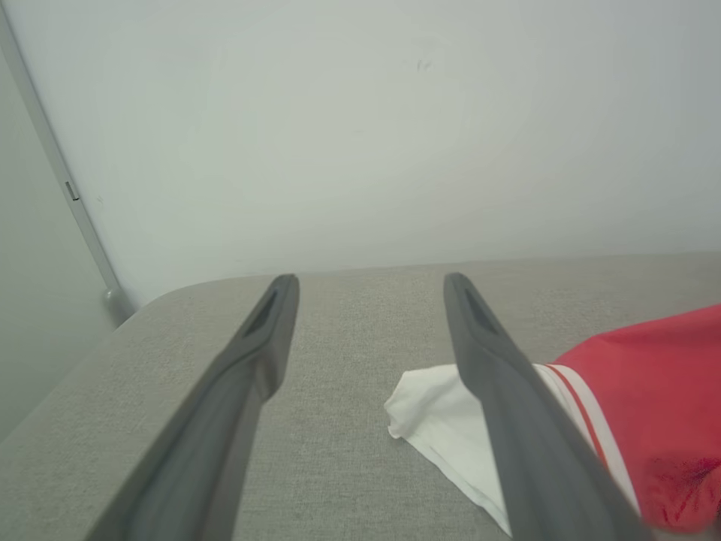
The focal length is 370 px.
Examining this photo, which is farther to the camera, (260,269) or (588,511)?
(260,269)

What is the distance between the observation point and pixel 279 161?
632mm

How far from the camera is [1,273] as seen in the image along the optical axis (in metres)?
0.557

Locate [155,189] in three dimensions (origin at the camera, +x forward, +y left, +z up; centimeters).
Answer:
(68.2, 37.4, 14.8)

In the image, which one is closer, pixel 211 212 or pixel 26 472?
pixel 26 472

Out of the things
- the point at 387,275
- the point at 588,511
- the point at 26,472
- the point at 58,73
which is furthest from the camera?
the point at 58,73

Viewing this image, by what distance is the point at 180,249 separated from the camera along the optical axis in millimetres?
736

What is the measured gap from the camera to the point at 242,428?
2.84 inches

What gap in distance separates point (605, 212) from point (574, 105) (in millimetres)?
196

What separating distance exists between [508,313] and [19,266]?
72.1cm

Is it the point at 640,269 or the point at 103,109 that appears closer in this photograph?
the point at 640,269

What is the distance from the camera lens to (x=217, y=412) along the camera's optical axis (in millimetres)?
68

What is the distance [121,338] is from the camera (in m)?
0.436

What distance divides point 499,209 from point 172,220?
0.603 m

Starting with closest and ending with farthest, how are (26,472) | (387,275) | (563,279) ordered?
(26,472) < (563,279) < (387,275)

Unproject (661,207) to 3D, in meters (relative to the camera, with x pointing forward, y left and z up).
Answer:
(0.591, -0.527, 0.110)

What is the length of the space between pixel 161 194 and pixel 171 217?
46 mm

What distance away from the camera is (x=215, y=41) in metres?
0.557

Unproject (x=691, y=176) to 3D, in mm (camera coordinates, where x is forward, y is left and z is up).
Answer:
(561, -560, 160)

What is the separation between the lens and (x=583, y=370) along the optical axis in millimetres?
251

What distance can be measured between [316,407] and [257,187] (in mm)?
473

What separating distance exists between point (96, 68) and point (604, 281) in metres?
0.807

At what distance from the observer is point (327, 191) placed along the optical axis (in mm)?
647
